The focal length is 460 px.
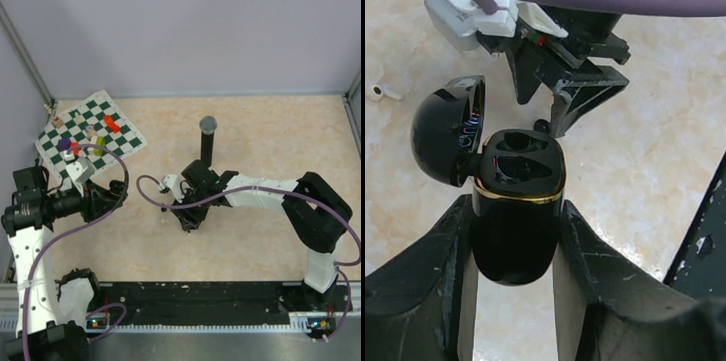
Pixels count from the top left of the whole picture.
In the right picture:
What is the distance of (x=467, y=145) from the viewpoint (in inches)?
4.14

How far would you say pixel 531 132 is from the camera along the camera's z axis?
122 millimetres

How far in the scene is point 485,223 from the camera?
4.24 inches

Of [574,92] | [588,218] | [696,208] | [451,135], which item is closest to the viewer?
[451,135]

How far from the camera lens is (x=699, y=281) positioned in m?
0.414

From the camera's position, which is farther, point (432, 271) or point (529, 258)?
point (529, 258)

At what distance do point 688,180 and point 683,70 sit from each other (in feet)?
0.412

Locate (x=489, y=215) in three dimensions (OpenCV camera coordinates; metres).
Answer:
(-0.013, 0.008, 0.106)

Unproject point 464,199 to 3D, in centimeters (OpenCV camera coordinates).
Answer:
(-2.5, 0.6, 14.0)

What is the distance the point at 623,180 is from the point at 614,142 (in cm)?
3.8

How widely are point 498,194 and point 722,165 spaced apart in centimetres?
40.9

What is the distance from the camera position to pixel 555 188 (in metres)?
0.108

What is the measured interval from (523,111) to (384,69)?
0.133 metres

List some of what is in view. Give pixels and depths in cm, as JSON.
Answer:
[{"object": "whitish earbud", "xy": [381, 93], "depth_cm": 37.9}, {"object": "black charging case", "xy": [515, 247], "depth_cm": 11.0}]

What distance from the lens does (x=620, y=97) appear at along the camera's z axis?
18.01 inches

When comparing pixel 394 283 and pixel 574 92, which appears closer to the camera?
pixel 394 283

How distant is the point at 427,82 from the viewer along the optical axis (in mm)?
408

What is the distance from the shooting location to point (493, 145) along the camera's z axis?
0.376ft
